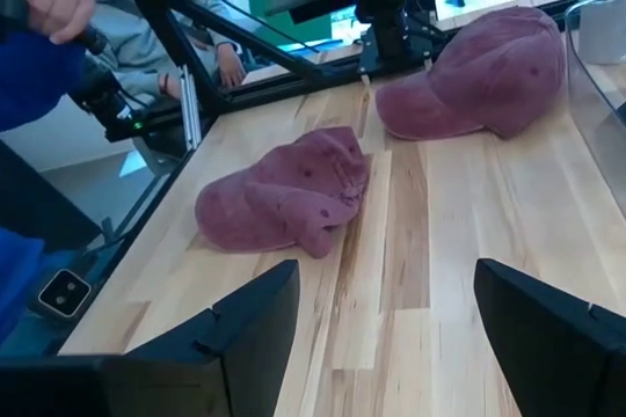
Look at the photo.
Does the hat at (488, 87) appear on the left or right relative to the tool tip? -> Right, as far as I can tell.
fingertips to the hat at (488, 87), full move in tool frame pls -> It's 138mm to the right, 36mm up and 356mm forward in the gripper's frame.
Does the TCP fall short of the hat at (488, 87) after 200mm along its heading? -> Yes.
